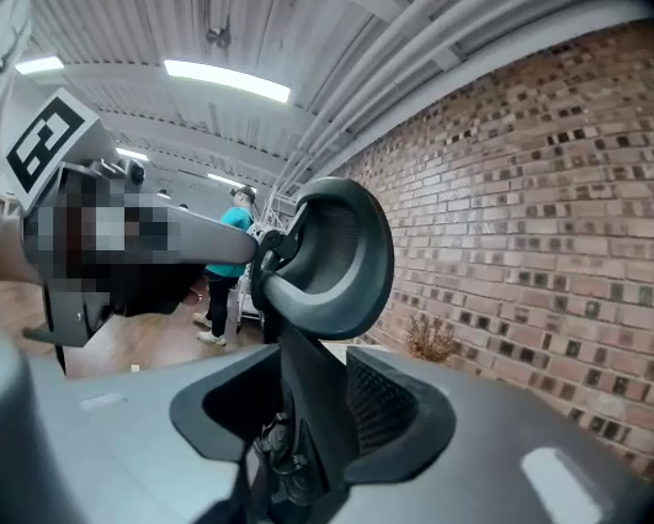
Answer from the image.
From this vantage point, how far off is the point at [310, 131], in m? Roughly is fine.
It's roughly 1.87 m from the lens.
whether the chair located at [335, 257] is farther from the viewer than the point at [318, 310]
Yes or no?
Yes
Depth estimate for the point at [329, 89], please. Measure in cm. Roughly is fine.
Roughly 158 cm from the viewpoint.
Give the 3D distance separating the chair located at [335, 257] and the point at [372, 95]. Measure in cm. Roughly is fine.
About 177 cm, straight-line.
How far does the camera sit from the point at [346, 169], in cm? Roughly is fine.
Somewhere near 198 cm.
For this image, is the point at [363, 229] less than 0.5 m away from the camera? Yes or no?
Yes
